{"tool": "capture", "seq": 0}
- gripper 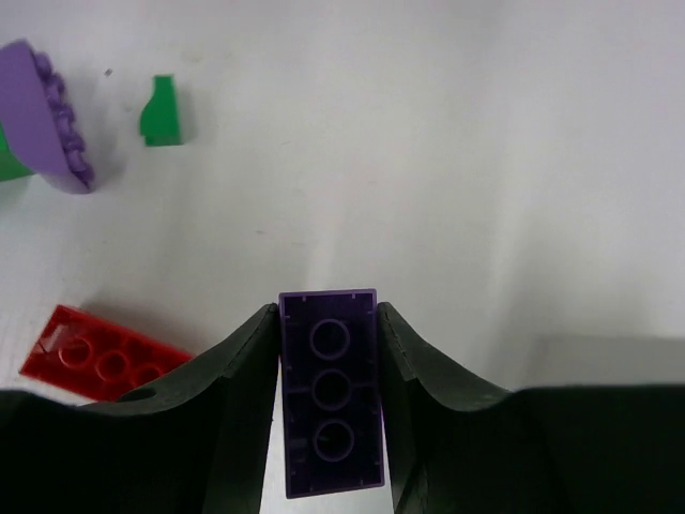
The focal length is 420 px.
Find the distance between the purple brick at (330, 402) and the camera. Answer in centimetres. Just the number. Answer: 13.0
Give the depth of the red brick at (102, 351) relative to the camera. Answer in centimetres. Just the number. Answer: 18.4
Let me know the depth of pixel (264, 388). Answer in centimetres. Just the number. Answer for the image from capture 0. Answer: 11.1
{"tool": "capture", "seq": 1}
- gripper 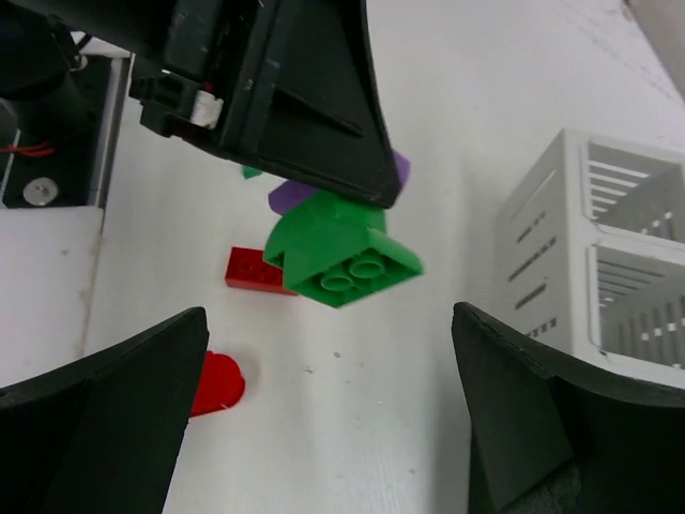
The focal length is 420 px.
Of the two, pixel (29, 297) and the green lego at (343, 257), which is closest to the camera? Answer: green lego at (343, 257)
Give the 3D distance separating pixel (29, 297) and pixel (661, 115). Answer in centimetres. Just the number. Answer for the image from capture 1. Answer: 72.9
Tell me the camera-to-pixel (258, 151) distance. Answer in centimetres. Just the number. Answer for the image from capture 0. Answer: 23.7
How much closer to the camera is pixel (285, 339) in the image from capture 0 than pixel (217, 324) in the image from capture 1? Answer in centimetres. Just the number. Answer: 23.1
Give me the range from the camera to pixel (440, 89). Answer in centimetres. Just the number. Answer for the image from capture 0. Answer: 27.5
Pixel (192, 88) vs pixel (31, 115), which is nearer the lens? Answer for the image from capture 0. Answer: pixel (31, 115)
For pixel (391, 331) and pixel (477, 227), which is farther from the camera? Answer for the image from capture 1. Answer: pixel (477, 227)
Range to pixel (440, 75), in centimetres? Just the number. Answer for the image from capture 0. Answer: 27.7
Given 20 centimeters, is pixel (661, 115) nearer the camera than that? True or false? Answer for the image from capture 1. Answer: False
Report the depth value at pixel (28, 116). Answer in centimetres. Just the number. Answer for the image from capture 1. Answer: 38.0
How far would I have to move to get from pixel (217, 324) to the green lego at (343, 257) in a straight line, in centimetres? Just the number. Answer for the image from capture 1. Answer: 23.5
